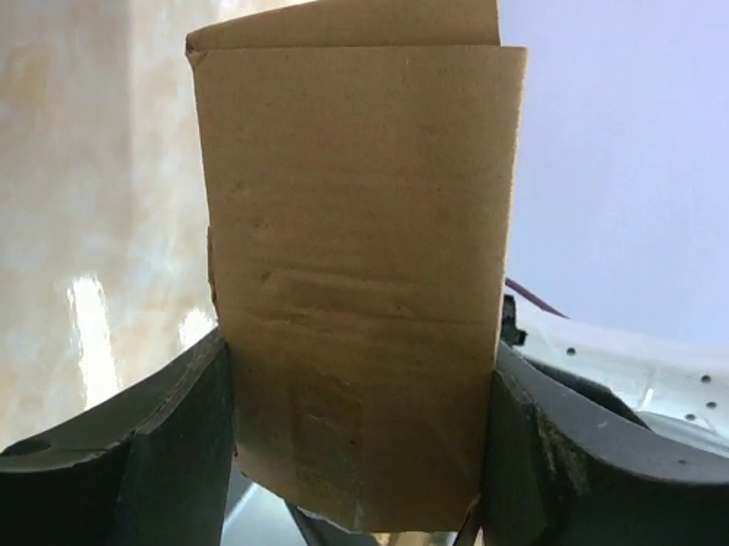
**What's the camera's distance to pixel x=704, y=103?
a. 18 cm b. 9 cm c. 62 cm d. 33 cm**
c

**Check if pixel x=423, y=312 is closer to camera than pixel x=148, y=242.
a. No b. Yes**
b

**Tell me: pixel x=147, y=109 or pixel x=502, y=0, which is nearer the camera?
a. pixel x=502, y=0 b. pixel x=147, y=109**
b

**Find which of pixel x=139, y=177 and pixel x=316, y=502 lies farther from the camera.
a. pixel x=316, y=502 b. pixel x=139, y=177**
b

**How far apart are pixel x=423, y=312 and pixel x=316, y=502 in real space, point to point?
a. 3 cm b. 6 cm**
b

